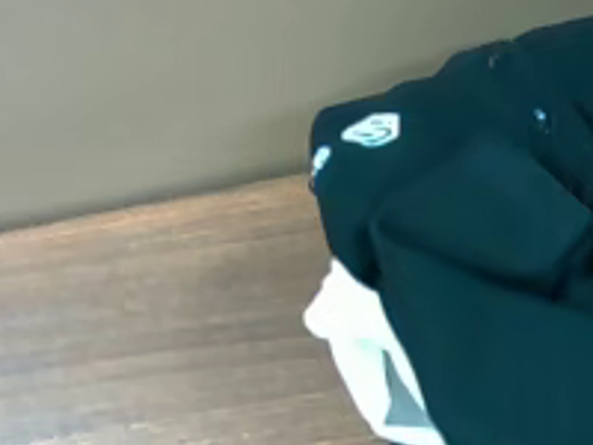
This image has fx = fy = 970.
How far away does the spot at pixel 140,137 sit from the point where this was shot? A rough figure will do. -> ~55 centimetres
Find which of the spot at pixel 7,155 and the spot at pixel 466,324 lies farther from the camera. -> the spot at pixel 7,155
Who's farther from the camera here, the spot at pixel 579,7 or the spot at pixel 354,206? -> the spot at pixel 579,7
